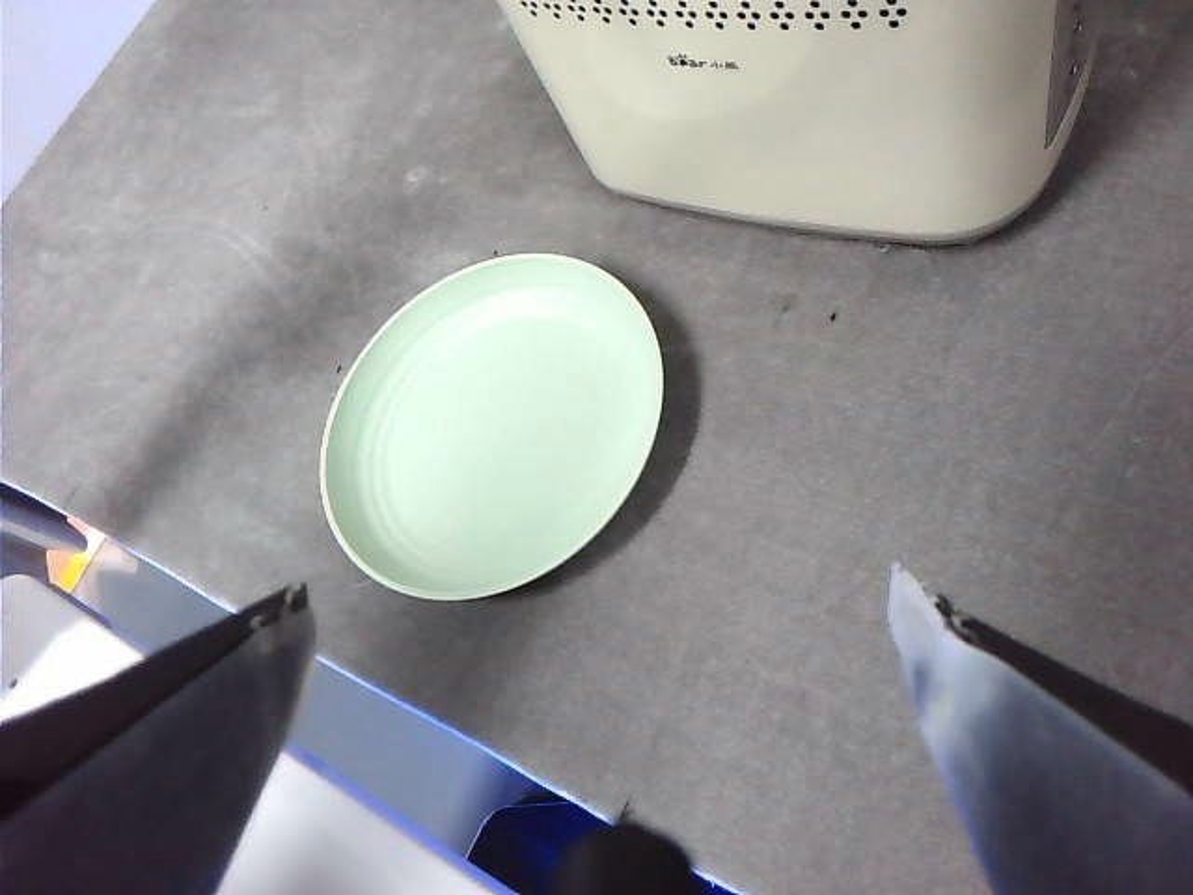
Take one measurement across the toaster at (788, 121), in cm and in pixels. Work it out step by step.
Physical span ≈ 23.6 cm
Opposite edges: (563, 121), (1072, 121)
Apparent span = 1072 - 563 = 509 px
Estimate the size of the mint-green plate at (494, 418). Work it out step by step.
Physical span ≈ 19.6 cm
Opposite edges: (356, 563), (628, 291)
Apparent span = sqrt((628 - 356)^2 + (563 - 291)^2) = 385 px
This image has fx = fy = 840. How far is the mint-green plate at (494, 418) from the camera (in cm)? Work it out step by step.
Depth = focal length * physical span / apparent span = 840 * 19.6 / 385 = 42.8 cm
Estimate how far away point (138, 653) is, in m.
0.485
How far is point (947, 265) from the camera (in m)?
0.400
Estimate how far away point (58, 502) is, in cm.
56.3
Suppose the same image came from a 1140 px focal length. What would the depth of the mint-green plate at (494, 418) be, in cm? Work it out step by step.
Depth = focal length * physical span / apparent span = 1140 * 19.6 / 385 = 58.0 cm
